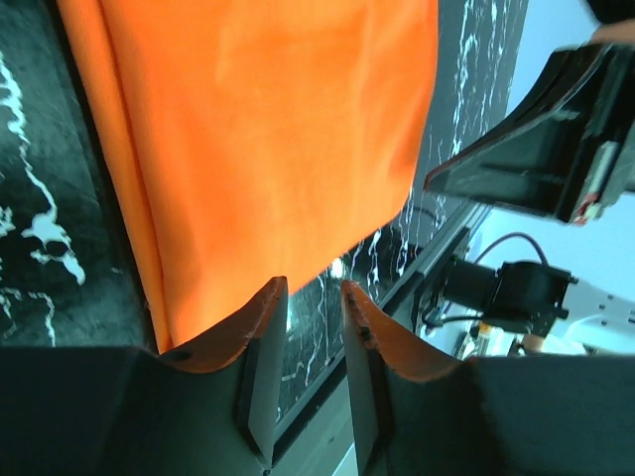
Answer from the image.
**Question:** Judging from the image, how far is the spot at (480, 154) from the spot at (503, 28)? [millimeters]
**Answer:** 343 millimeters or so.

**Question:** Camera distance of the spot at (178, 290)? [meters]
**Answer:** Somewhere near 0.150 meters.

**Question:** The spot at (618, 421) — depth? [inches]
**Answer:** Depth: 1.2 inches.

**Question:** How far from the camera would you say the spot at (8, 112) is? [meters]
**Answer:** Looks like 0.100 meters.

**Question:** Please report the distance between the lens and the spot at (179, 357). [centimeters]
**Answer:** Somewhere near 7.4 centimeters.

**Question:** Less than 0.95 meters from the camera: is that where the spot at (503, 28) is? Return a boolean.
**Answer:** true

